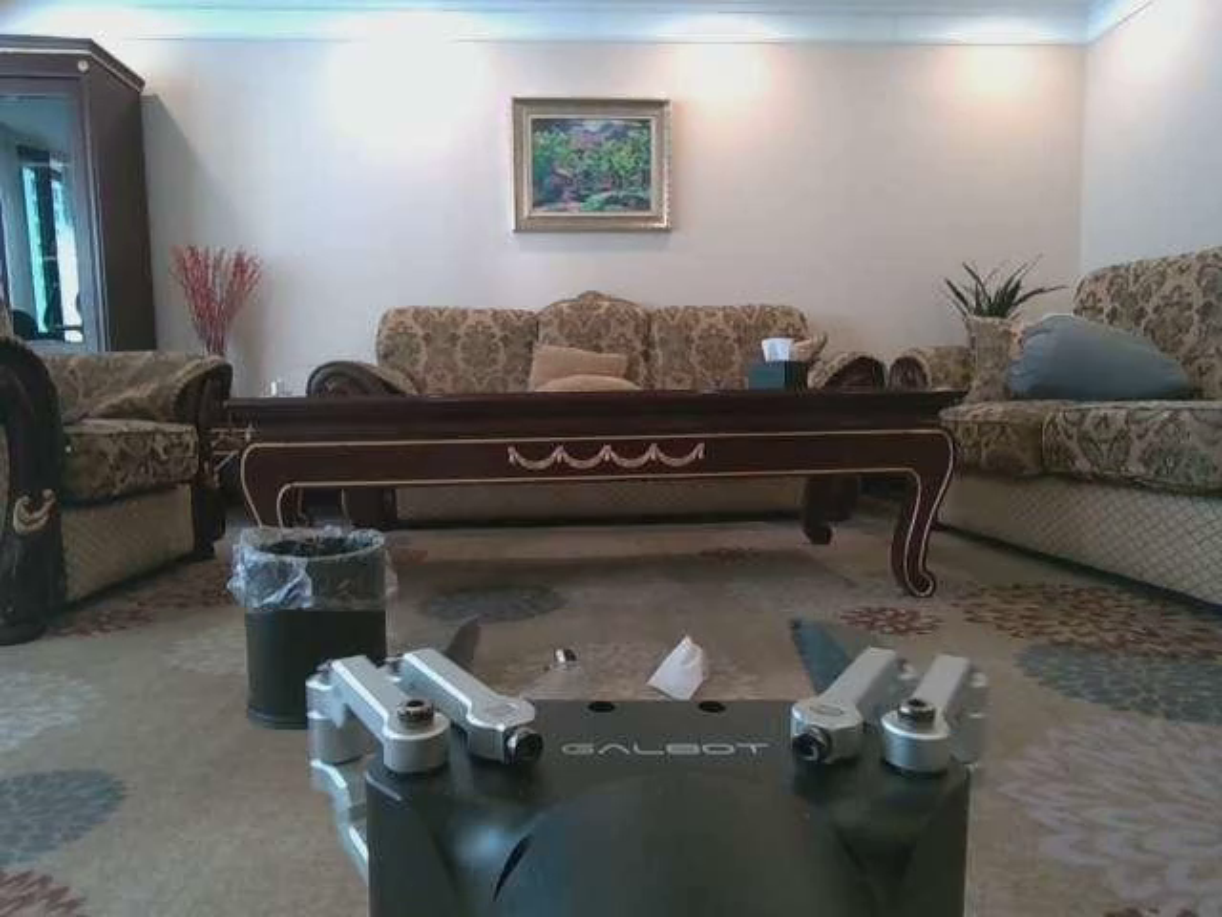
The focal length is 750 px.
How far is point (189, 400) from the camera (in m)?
2.306
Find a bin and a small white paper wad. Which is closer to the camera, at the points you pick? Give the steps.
Bin: pixel (308, 587), depth ≈ 110.4 cm
Small white paper wad: pixel (680, 673), depth ≈ 125.9 cm
Depths: 110.4 < 125.9
Answer: bin
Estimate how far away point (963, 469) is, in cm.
244.7
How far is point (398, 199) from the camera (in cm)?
377.1
